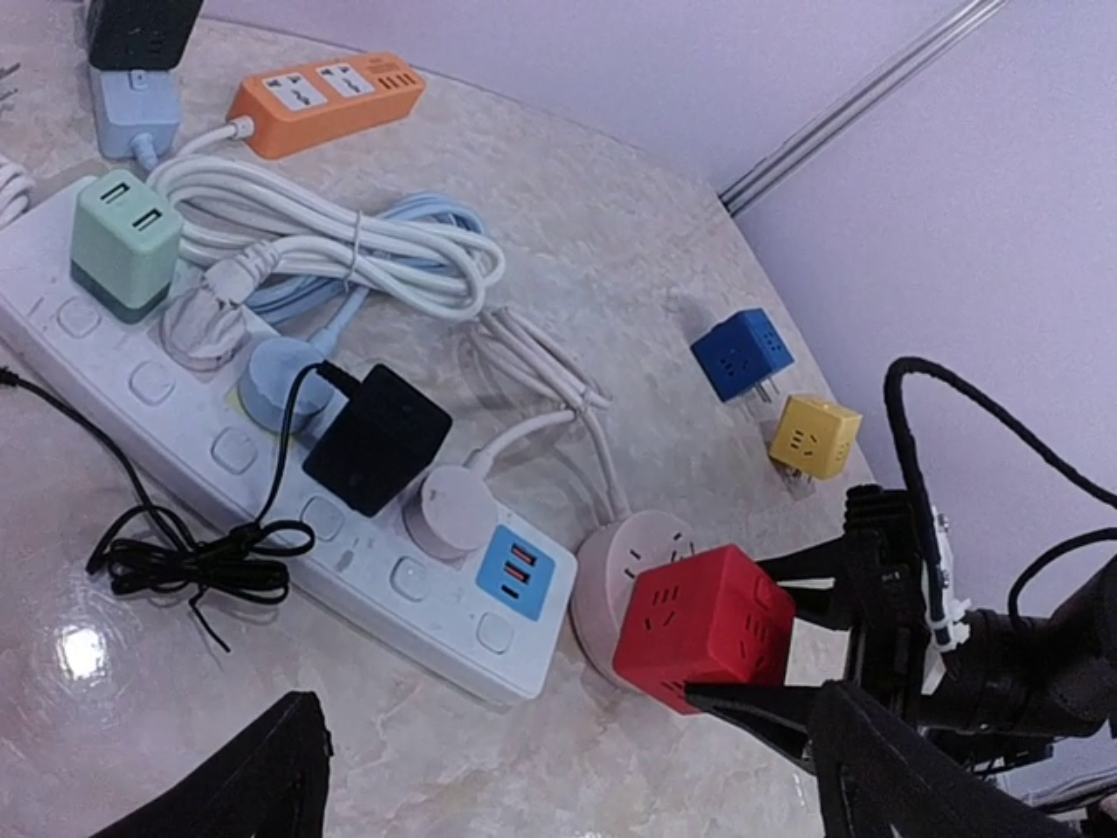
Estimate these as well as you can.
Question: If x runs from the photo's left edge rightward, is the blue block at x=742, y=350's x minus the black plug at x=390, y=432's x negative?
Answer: No

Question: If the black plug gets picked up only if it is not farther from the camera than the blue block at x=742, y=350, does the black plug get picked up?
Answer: Yes

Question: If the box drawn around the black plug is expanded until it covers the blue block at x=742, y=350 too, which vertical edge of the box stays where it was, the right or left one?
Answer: Left

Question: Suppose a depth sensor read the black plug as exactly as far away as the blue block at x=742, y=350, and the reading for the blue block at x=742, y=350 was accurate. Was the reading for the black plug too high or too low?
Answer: Too high

